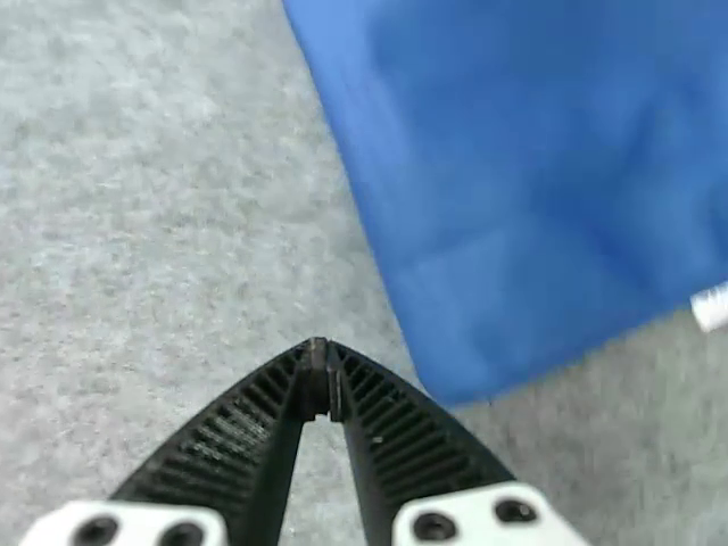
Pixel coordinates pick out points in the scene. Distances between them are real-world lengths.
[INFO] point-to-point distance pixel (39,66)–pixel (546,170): 15.8 centimeters.
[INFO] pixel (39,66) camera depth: 15.5 centimeters.
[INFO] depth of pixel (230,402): 10.1 centimeters.
